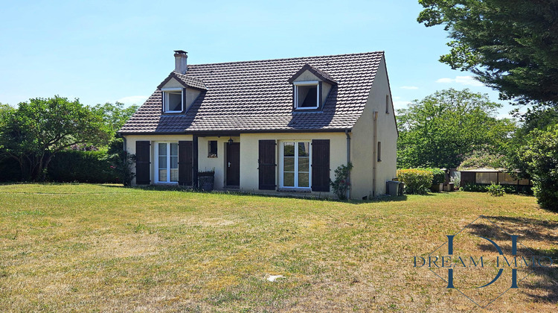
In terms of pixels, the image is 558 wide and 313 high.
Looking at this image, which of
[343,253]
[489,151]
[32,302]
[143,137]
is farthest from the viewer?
[489,151]

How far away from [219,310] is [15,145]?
21571 millimetres

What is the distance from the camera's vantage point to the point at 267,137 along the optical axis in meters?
18.3

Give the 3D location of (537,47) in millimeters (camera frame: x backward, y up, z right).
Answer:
(-7586, 1770, 4198)

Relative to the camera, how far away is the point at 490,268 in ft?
22.3

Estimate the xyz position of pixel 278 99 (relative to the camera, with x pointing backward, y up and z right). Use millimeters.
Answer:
(-19875, 2421, -16)

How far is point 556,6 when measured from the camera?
6.87 meters

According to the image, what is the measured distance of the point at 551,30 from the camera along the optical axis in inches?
282

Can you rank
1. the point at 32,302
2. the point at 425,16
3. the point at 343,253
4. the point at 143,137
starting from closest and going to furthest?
1. the point at 32,302
2. the point at 343,253
3. the point at 425,16
4. the point at 143,137

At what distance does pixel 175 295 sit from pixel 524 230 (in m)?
7.97

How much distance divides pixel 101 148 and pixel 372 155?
22.5 m

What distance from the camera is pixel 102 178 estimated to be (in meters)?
24.9

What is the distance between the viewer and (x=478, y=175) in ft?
82.0

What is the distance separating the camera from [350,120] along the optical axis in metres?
17.1

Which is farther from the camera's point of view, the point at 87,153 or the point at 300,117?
the point at 87,153

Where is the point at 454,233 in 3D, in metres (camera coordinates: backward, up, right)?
(-9.41, -1.55, 3.54)

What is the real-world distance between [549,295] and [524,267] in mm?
1273

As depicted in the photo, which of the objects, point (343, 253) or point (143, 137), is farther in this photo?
point (143, 137)

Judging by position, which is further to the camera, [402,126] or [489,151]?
[402,126]

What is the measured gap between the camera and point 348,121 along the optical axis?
17047mm

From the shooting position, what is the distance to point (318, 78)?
60.7 ft

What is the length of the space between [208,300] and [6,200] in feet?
37.8

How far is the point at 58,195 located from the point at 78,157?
9663 mm
